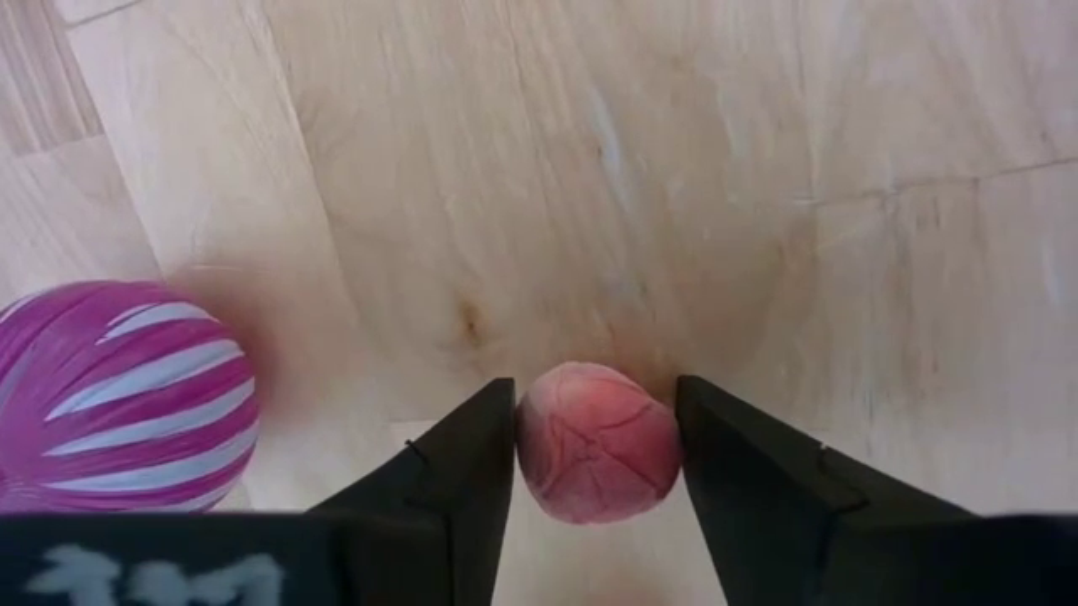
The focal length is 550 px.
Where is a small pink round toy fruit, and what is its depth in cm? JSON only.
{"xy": [598, 443], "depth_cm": 9.1}
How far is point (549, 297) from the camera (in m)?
0.109
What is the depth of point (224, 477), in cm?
11.0
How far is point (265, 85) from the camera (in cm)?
10.8
